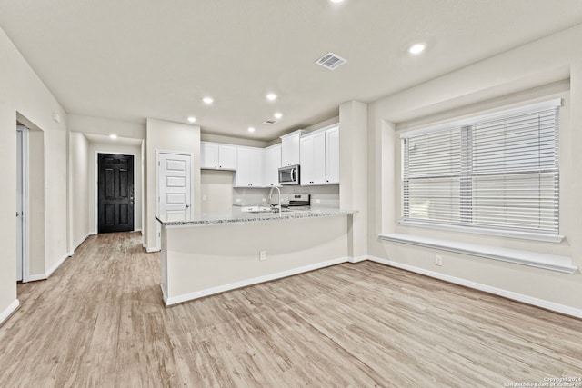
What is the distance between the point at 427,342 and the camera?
2.03m

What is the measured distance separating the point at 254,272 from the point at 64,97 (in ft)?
13.0

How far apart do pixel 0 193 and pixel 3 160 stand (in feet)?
1.02

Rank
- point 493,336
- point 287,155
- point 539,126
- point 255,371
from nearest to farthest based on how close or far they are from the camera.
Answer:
point 255,371, point 493,336, point 539,126, point 287,155

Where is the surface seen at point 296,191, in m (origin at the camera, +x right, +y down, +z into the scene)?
(0.12, -0.07, 6.31)

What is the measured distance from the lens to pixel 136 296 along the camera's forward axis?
294 centimetres

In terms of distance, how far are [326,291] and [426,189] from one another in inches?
87.9

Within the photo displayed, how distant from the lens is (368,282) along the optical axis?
3355mm

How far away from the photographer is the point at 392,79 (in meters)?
3.38

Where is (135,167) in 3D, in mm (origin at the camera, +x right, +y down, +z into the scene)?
(-4665, -793, 7781)

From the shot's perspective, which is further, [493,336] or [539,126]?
[539,126]

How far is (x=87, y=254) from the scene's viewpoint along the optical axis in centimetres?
498

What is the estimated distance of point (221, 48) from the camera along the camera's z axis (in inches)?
105

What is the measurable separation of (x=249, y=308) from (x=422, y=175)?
124 inches

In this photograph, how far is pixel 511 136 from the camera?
9.96 feet

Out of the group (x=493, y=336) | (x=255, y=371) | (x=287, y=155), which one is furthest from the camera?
(x=287, y=155)

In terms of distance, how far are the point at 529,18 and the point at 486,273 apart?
100 inches

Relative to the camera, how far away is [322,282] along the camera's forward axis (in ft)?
11.0

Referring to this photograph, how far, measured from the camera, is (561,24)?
90.8 inches

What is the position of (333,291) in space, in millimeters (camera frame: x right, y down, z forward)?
(501, 1153, 3064)

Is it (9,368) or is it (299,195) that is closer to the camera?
(9,368)

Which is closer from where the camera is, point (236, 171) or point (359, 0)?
point (359, 0)

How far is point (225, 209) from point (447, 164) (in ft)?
16.5
